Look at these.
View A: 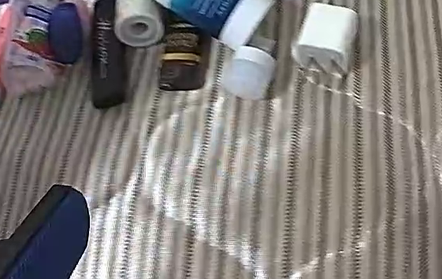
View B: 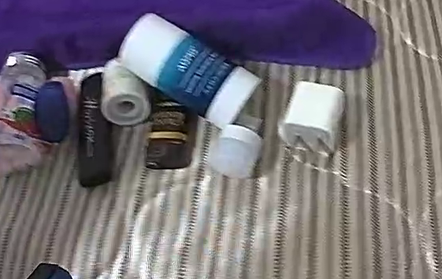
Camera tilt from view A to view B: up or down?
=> up
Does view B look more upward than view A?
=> yes
